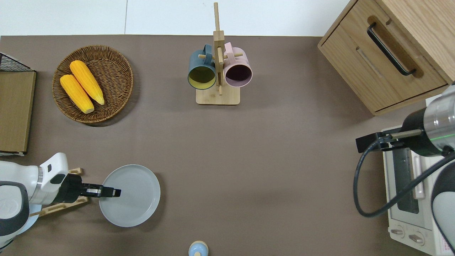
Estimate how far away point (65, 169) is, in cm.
56.9
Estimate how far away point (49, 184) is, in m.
0.56
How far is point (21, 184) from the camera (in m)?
0.53
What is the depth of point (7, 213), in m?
0.47
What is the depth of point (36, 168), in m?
0.58
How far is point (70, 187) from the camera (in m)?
0.61
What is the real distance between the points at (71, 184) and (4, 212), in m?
0.16
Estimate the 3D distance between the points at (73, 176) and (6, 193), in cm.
15.5
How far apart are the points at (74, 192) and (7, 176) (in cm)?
14.4
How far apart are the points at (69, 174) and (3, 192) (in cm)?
15.8
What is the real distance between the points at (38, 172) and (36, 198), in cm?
5.9
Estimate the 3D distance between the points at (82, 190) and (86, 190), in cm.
1.2
